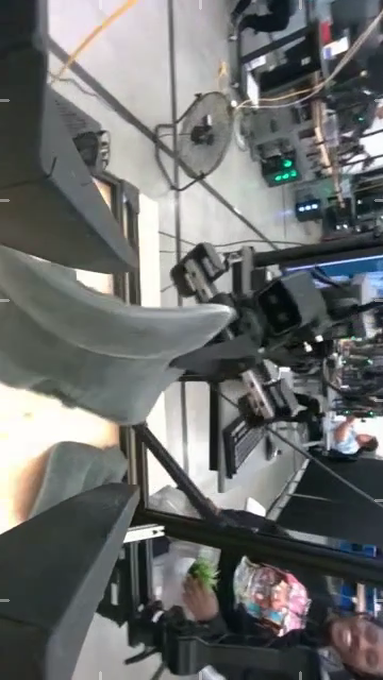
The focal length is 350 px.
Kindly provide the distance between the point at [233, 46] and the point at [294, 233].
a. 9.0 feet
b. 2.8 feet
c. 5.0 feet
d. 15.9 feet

a

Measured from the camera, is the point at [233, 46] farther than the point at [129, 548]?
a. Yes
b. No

a

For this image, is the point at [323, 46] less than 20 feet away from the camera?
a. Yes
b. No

a

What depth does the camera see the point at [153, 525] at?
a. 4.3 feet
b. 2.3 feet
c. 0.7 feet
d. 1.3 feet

b

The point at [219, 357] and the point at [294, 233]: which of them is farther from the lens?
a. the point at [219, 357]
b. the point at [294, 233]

b

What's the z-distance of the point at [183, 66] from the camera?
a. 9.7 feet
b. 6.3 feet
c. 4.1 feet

a

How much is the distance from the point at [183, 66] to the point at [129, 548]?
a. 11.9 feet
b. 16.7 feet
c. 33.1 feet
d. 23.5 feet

a

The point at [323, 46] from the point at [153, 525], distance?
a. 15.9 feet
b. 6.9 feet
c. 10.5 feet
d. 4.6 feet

a

